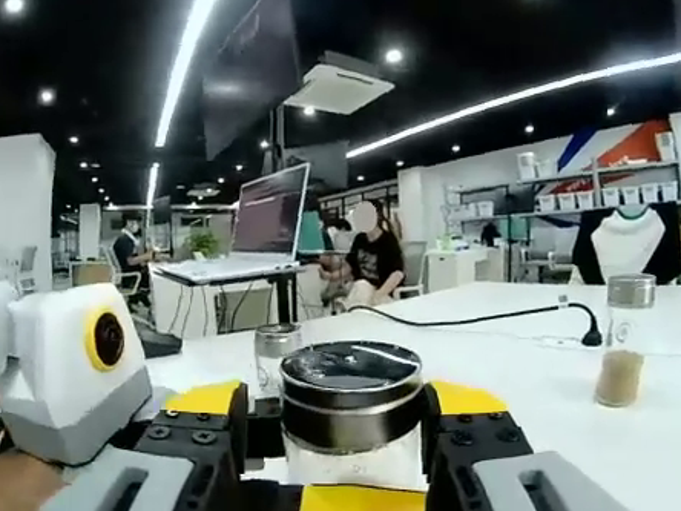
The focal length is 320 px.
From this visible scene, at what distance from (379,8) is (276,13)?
2359 millimetres

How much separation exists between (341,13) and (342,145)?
1.420 metres

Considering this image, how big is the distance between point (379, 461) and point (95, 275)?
5052 millimetres

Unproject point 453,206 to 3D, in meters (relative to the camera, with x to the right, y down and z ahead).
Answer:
(2.048, -0.877, 5.593)

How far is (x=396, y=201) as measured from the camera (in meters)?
5.998

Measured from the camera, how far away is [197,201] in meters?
5.441

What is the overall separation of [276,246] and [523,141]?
18.229 ft

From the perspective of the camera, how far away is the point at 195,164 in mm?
5263

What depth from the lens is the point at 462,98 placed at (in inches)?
154.60

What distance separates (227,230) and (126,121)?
2634mm

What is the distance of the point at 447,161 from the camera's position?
5.646 meters

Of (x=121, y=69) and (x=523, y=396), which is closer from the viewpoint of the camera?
(x=523, y=396)

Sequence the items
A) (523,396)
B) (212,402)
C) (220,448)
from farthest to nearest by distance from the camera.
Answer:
1. (523,396)
2. (212,402)
3. (220,448)

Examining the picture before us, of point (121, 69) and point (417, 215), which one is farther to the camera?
point (417, 215)

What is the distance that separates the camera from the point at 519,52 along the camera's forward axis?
2.708 metres

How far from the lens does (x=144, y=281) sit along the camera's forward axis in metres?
3.267

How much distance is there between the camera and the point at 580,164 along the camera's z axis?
3.951m

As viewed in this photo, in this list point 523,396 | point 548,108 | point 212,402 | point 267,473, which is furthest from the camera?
point 548,108

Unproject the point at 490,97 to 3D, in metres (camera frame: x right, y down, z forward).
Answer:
(2.070, -2.144, 3.729)

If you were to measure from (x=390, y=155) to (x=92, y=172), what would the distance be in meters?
5.680

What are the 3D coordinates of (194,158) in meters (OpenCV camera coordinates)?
(-2.640, -1.725, 5.238)

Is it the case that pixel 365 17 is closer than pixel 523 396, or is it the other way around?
pixel 523 396

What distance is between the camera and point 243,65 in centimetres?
75.2
